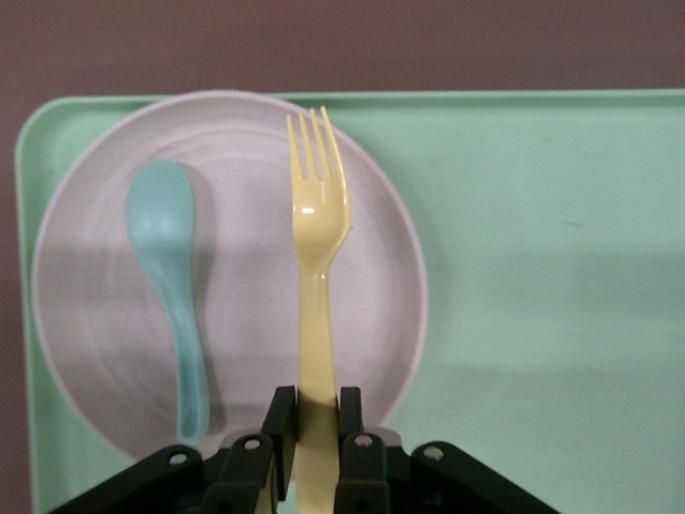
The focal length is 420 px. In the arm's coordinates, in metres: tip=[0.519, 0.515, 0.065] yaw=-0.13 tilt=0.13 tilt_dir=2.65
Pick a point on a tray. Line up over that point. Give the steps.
Tray: pixel (543, 197)
Where the gripper would land: (317, 409)
Gap right in the picture ≈ 0.105 m
Gap up in the picture ≈ 0.085 m
Picture right, in the arm's axes = (cos(yaw), sin(yaw)) = (cos(-0.13), sin(-0.13)) = (0.992, -0.130)
Picture up, in the arm's axes = (-sin(yaw), cos(yaw)) = (0.130, 0.992)
Move = gap right × picture right + gap up × picture up = 0.105 × (0.992, -0.130) + 0.085 × (0.130, 0.992) = (0.115, 0.071) m
Target = tip + move = (0.519, 0.515) + (0.115, 0.071) = (0.634, 0.586) m
Length of the move = √(0.115² + 0.071²) = 0.135 m
Lined up before the move (within 0.02 m)? 0.135 ≥ 0.02, so no
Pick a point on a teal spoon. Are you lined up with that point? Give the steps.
Teal spoon: pixel (161, 193)
Where the gripper would land: (317, 409)
Gap right in the picture ≈ -0.087 m
Gap up in the picture ≈ 0.090 m
Picture right, in the arm's axes = (cos(yaw), sin(yaw)) = (cos(-0.13), sin(-0.13)) = (0.992, -0.130)
Picture up, in the arm's axes = (-sin(yaw), cos(yaw)) = (0.130, 0.992)
Move = gap right × picture right + gap up × picture up = -0.087 × (0.992, -0.130) + 0.090 × (0.130, 0.992) = (-0.075, 0.101) m
Target = tip + move = (0.519, 0.515) + (-0.075, 0.101) = (0.444, 0.616) m
Length of the move = √((-0.075)² + 0.101²) = 0.126 m
Lined up (within 0.02 m)? 0.126 ≥ 0.02, so no
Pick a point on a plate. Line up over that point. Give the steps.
Plate: pixel (101, 321)
Where the gripper would land: (317, 409)
Gap right in the picture ≈ -0.126 m
Gap up in the picture ≈ 0.023 m
Picture right, in the arm's axes = (cos(yaw), sin(yaw)) = (cos(-0.13), sin(-0.13)) = (0.992, -0.130)
Picture up, in the arm's axes = (-sin(yaw), cos(yaw)) = (0.130, 0.992)
Move = gap right × picture right + gap up × picture up = -0.126 × (0.992, -0.130) + 0.023 × (0.130, 0.992) = (-0.122, 0.039) m
Target = tip + move = (0.519, 0.515) + (-0.122, 0.039) = (0.397, 0.554) m
Length of the move = √((-0.122)² + 0.039²) = 0.128 m
Lined up before the move (within 0.02 m)? 0.128 ≥ 0.02, so no
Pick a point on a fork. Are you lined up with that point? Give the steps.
Fork: pixel (322, 211)
Where the gripper would land: (317, 409)
Gap right in the picture ≈ 0.003 m
Gap up in the picture ≈ 0.078 m
Picture right, in the arm's axes = (cos(yaw), sin(yaw)) = (cos(-0.13), sin(-0.13)) = (0.992, -0.130)
Picture up, in the arm's axes = (-sin(yaw), cos(yaw)) = (0.130, 0.992)
Move = gap right × picture right + gap up × picture up = 0.003 × (0.992, -0.130) + 0.078 × (0.130, 0.992) = (0.013, 0.077) m
Target = tip + move = (0.519, 0.515) + (0.013, 0.077) = (0.532, 0.592) m
Length of the move = √(0.013² + 0.077²) = 0.078 m
Lined up (within 0.02 m)? 0.078 ≥ 0.02, so no
